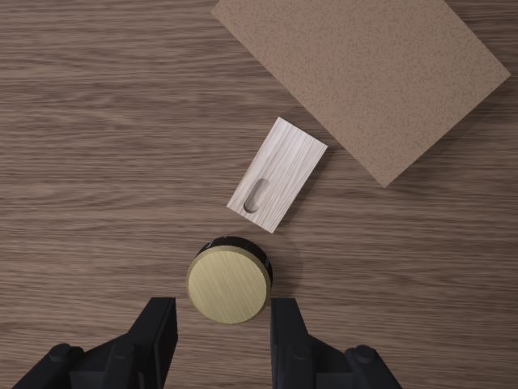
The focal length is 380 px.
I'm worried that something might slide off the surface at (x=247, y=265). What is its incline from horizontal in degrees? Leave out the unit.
0

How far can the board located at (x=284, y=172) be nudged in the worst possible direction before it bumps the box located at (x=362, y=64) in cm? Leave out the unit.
0.9

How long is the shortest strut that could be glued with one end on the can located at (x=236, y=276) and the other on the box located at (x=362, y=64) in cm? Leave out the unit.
12.9

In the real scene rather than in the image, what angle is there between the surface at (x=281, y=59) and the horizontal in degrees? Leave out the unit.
0

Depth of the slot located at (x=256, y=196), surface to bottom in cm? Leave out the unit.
1.0

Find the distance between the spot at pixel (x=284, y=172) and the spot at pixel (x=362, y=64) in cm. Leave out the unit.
11.4

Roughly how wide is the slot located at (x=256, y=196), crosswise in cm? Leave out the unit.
1.5

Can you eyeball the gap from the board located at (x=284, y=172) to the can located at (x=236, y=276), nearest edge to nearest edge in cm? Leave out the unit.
2.2

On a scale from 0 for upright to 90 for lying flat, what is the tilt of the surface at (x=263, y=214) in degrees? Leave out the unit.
90

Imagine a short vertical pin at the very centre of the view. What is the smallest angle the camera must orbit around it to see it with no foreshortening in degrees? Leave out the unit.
75

